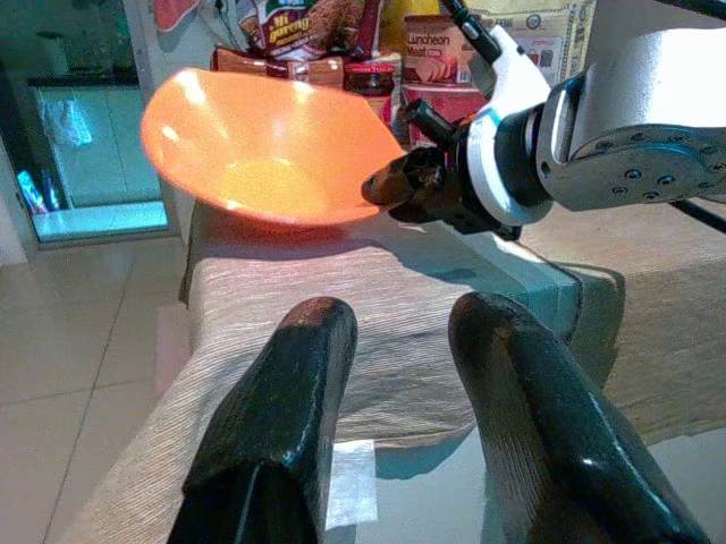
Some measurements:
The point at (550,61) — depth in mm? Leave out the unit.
571
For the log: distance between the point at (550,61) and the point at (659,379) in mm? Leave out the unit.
413
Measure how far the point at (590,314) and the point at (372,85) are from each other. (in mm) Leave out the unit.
397
